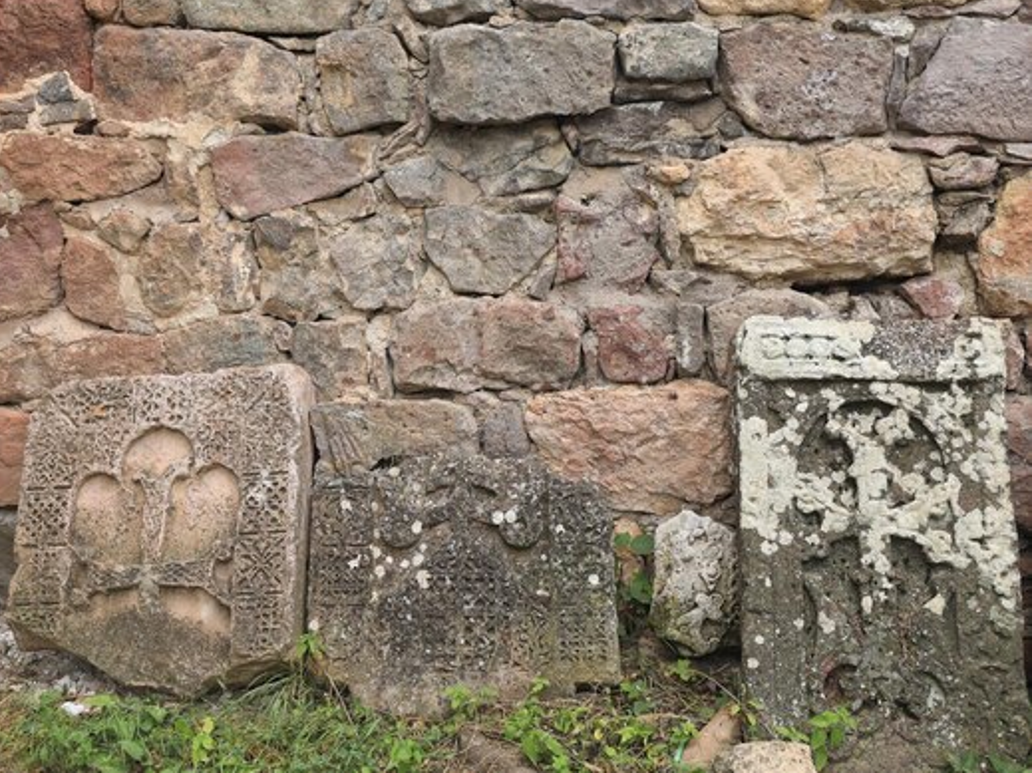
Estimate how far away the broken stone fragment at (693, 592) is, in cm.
289.5
